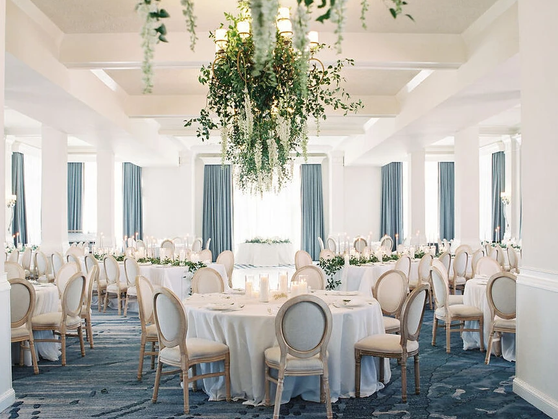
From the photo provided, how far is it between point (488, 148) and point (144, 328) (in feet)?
45.0

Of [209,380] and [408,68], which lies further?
[408,68]

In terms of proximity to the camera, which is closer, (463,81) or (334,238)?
(463,81)

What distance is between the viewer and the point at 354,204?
18.0 m

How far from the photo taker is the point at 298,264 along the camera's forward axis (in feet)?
31.8

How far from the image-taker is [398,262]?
877cm

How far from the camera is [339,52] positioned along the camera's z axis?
2173 mm

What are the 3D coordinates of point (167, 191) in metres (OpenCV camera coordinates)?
(-3.71, -0.59, 17.38)

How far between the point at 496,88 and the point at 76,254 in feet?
26.2

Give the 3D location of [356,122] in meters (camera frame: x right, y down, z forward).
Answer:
(1.83, -2.06, 12.56)

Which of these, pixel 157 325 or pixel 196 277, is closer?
pixel 157 325

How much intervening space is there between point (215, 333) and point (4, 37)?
121 inches

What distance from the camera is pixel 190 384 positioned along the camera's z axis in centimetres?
487

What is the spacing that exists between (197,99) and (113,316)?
420 cm

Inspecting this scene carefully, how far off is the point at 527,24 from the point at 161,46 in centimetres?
402

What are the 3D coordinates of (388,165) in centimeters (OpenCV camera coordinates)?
(375, -152, 1811)

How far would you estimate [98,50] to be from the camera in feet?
21.1

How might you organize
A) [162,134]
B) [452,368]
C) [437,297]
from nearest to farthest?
[452,368]
[437,297]
[162,134]

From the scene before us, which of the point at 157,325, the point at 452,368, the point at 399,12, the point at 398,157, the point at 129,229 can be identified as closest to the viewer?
the point at 399,12

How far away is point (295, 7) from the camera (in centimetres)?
599

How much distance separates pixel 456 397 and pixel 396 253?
606 cm

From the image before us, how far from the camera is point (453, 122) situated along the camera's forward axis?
9.56 m

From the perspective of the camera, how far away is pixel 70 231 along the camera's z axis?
59.8ft
